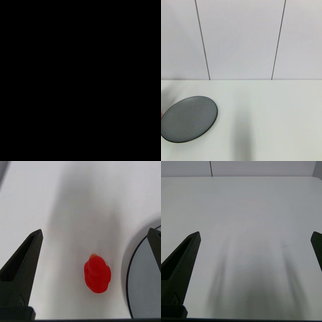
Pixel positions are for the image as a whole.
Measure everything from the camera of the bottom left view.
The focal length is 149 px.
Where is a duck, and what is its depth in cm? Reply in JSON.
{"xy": [97, 273], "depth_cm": 20.6}
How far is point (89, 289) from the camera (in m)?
0.235
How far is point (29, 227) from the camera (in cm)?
26.8
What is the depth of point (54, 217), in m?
0.273
